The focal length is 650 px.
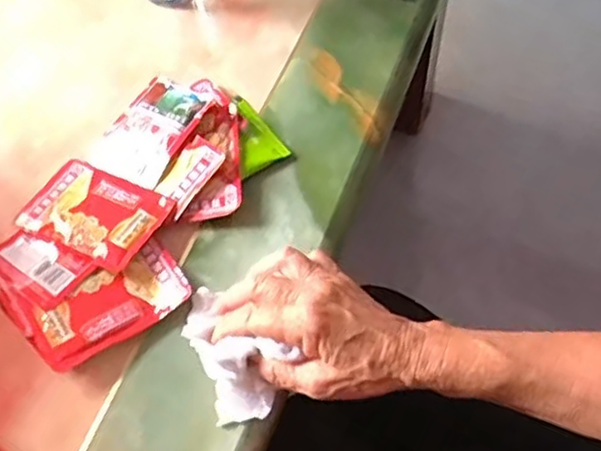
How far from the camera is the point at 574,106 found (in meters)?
1.411

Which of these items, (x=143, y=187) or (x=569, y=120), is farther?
(x=569, y=120)

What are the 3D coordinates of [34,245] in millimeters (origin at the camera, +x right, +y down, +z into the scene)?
(-187, 14, 470)

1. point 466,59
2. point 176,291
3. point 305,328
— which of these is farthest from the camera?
point 466,59

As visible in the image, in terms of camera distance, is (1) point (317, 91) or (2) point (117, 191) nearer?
(2) point (117, 191)

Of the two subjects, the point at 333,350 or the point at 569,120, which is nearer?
the point at 333,350

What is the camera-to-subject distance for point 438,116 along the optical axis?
115.5 cm

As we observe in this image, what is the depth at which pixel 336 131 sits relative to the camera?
1.728 feet

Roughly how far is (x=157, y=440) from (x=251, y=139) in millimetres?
230

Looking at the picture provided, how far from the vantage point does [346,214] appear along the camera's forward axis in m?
0.488

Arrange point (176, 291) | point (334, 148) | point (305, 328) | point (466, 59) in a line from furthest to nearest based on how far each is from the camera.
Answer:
point (466, 59) > point (334, 148) > point (176, 291) > point (305, 328)

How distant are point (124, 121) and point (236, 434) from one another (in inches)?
10.29

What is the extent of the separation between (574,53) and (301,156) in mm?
989

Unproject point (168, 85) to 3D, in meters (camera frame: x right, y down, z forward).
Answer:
(-0.106, -0.114, 0.527)

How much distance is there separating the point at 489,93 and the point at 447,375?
1.137m

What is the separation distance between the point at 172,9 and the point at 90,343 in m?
0.319

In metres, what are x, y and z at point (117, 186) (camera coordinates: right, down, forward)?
(-0.137, -0.030, 0.495)

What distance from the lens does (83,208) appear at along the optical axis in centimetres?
48.3

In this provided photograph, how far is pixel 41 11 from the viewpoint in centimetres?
61.4

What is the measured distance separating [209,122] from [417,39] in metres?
0.216

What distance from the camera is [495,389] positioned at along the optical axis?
385 millimetres

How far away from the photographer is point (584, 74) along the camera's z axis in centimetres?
133.4

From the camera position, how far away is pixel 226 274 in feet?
1.554
